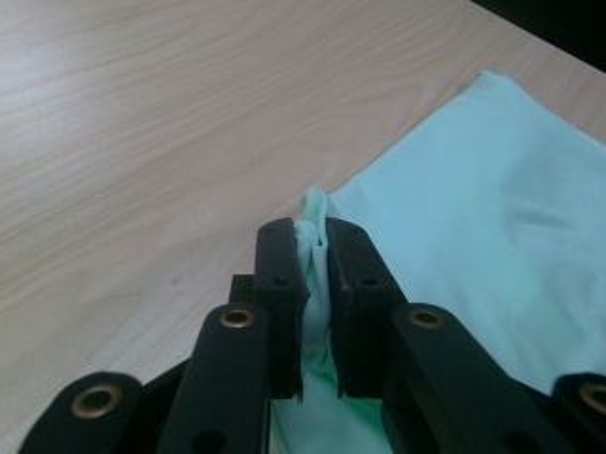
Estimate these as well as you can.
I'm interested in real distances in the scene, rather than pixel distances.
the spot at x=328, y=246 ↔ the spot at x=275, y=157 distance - 5.1 inches
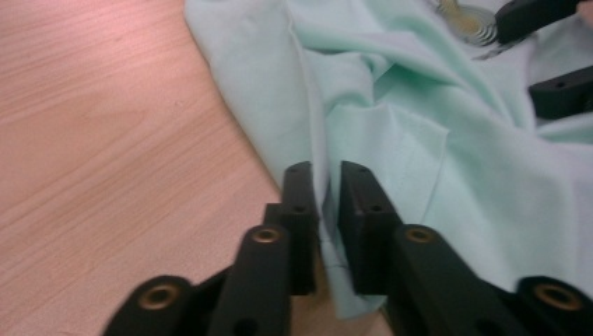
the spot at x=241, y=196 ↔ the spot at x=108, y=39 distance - 4.4 inches
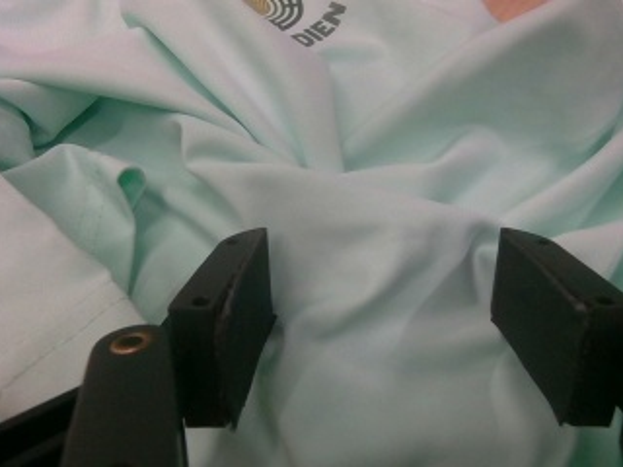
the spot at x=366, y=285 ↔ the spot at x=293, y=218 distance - 1.0 inches
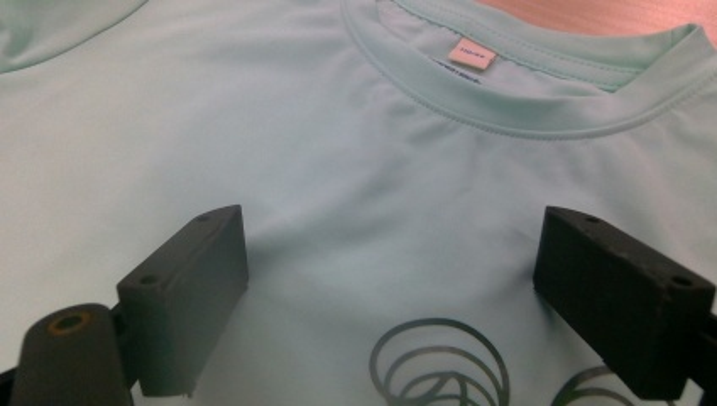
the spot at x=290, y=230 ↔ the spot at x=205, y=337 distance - 1.7 inches
